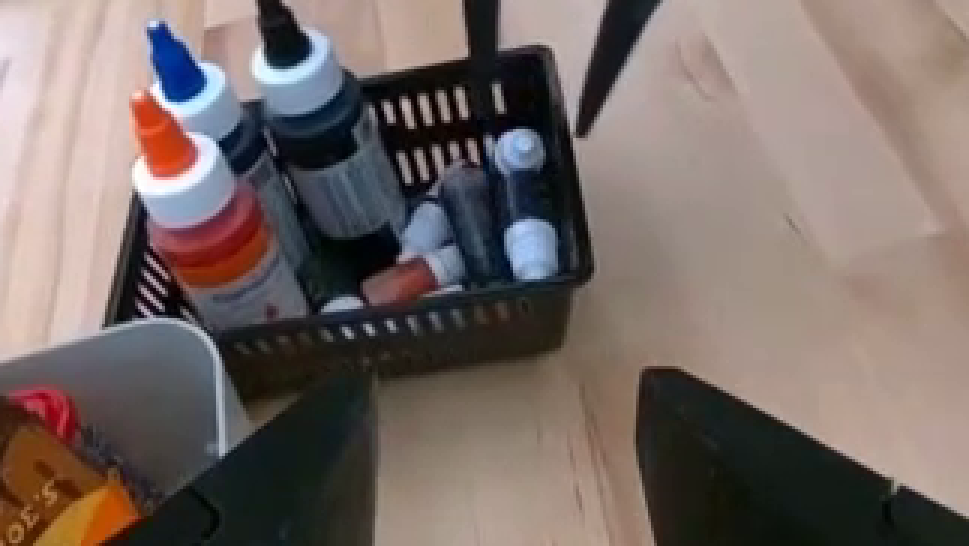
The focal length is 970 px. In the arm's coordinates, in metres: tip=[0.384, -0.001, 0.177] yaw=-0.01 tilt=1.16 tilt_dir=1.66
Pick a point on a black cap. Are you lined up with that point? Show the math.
Black cap: pixel (286, 46)
Spot straight below the gripper: below the picture
Offset right in the picture ≈ -0.069 m
Offset up in the picture ≈ 0.196 m
Picture right, in the arm's axes = (cos(yaw), sin(yaw)) = (cos(-0.01), sin(-0.01)) = (1.000, -0.010)
Picture up, in the arm's axes = (-sin(yaw), cos(yaw)) = (0.010, 1.000)
Move = offset right × picture right + offset up × picture up = -0.069 × (1.000, -0.010) + 0.196 × (0.010, 1.000) = (-0.067, 0.197) m
Target = tip + move = (0.384, -0.001) + (-0.067, 0.197) = (0.317, 0.196) m
Length of the move = √((-0.067)² + 0.197²) = 0.208 m
Lined up (within 0.02 m)? 0.208 ≥ 0.02, so no
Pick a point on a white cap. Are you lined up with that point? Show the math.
White cap: pixel (187, 196)
Spot straight below the gripper: below the picture
Offset right in the picture ≈ -0.098 m
Offset up in the picture ≈ 0.147 m
Picture right, in the arm's axes = (cos(yaw), sin(yaw)) = (cos(-0.01), sin(-0.01)) = (1.000, -0.010)
Picture up, in the arm's axes = (-sin(yaw), cos(yaw)) = (0.010, 1.000)
Move = offset right × picture right + offset up × picture up = -0.098 × (1.000, -0.010) + 0.147 × (0.010, 1.000) = (-0.097, 0.148) m
Target = tip + move = (0.384, -0.001) + (-0.097, 0.148) = (0.287, 0.147) m
Length of the move = √((-0.097)² + 0.148²) = 0.177 m
Lined up (within 0.02 m)? 0.177 ≥ 0.02, so no
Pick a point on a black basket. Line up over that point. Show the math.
Black basket: pixel (466, 328)
Spot straight below the gripper: below the picture
Offset right in the picture ≈ -0.030 m
Offset up in the picture ≈ 0.136 m
Picture right, in the arm's axes = (cos(yaw), sin(yaw)) = (cos(-0.01), sin(-0.01)) = (1.000, -0.010)
Picture up, in the arm's axes = (-sin(yaw), cos(yaw)) = (0.010, 1.000)
Move = offset right × picture right + offset up × picture up = -0.030 × (1.000, -0.010) + 0.136 × (0.010, 1.000) = (-0.029, 0.136) m
Target = tip + move = (0.384, -0.001) + (-0.029, 0.136) = (0.355, 0.135) m
Length of the move = √((-0.029)² + 0.136²) = 0.139 m
Already lined up (within 0.02 m)? 0.139 ≥ 0.02, so no
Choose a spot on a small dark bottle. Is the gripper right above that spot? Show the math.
Small dark bottle: pixel (319, 121)
Spot straight below the gripper: below the picture
Offset right in the picture ≈ -0.066 m
Offset up in the picture ≈ 0.189 m
Picture right, in the arm's axes = (cos(yaw), sin(yaw)) = (cos(-0.01), sin(-0.01)) = (1.000, -0.010)
Picture up, in the arm's axes = (-sin(yaw), cos(yaw)) = (0.010, 1.000)
Move = offset right × picture right + offset up × picture up = -0.066 × (1.000, -0.010) + 0.189 × (0.010, 1.000) = (-0.064, 0.190) m
Target = tip + move = (0.384, -0.001) + (-0.064, 0.190) = (0.320, 0.189) m
Length of the move = √((-0.064)² + 0.190²) = 0.200 m
Lined up (within 0.02 m)? 0.200 ≥ 0.02, so no
